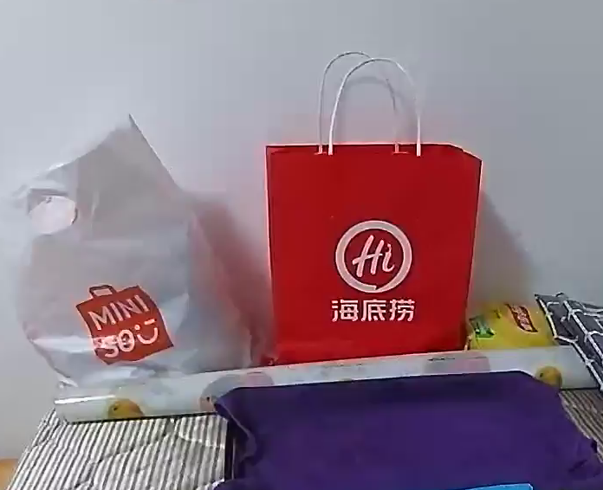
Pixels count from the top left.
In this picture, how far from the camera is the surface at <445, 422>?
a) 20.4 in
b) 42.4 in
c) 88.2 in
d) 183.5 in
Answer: a
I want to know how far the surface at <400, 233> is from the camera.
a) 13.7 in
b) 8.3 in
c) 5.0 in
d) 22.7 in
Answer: d
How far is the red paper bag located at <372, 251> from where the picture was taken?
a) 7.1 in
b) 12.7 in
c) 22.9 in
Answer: c
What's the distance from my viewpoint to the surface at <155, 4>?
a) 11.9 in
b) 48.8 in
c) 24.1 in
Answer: c
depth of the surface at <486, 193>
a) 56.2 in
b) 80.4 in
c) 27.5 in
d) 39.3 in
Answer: c
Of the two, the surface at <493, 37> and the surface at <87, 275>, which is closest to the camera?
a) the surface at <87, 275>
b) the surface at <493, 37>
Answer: a
